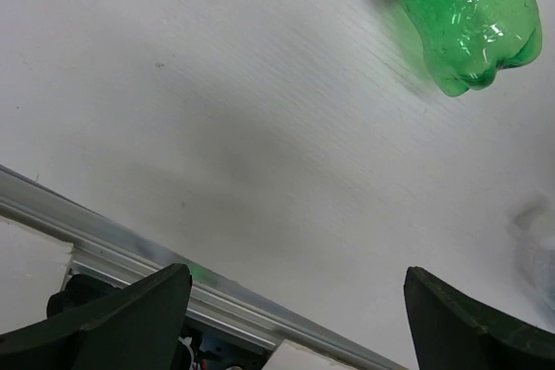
### distance from fingertips to the green bottle? (in millimeters) Digits only.
163

### Along the approach direction, how far is the metal rail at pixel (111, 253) past the fingertips? (in millimeters) Digits only.
125

### Does aligning the hand with the metal rail involve moving right? Reply YES or NO.
NO

